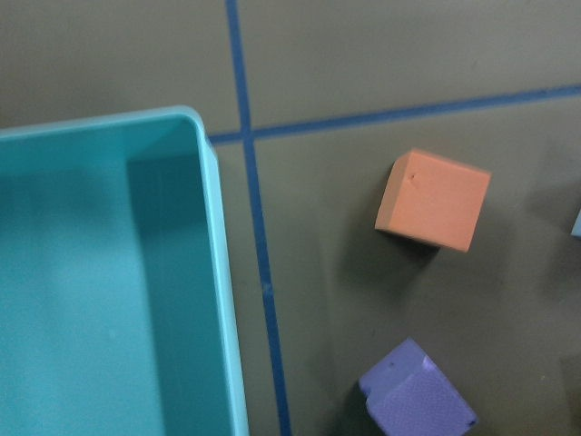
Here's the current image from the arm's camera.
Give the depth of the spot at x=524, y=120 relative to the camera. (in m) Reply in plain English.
In this image, the depth of the spot at x=524, y=120 is roughly 0.373 m.
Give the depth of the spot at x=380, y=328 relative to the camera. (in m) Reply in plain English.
In this image, the depth of the spot at x=380, y=328 is roughly 0.377 m.
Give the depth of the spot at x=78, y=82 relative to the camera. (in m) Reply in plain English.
In this image, the depth of the spot at x=78, y=82 is roughly 0.375 m.
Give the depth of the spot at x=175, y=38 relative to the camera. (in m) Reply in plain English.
In this image, the depth of the spot at x=175, y=38 is roughly 0.374 m.
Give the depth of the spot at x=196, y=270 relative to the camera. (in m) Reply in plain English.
In this image, the depth of the spot at x=196, y=270 is roughly 0.377 m.
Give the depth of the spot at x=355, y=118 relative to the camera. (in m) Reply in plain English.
In this image, the depth of the spot at x=355, y=118 is roughly 0.374 m.
